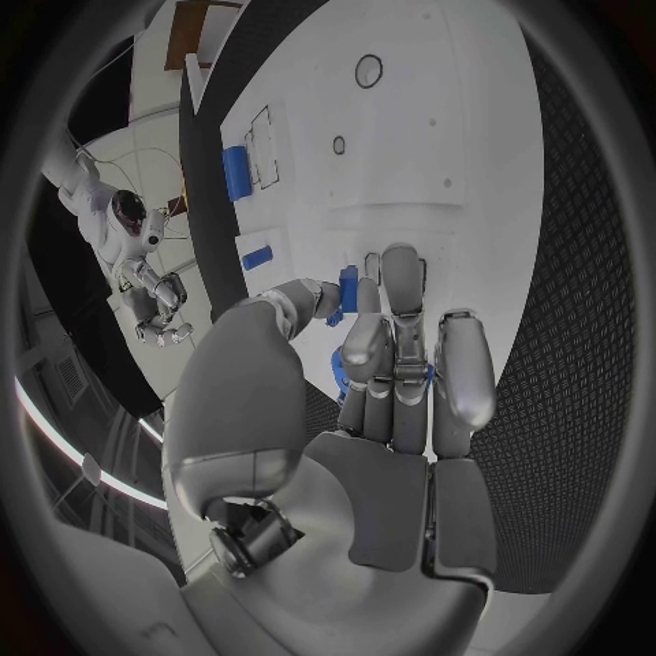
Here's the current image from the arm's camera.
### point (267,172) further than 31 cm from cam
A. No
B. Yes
A.

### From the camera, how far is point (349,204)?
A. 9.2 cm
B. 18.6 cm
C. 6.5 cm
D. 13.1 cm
D.

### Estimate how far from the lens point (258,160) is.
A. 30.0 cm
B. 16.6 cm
B.

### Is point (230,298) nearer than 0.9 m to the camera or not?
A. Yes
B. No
A.

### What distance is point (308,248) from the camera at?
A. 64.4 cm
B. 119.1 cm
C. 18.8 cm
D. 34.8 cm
C.

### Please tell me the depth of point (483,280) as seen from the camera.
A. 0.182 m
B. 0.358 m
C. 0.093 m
C.

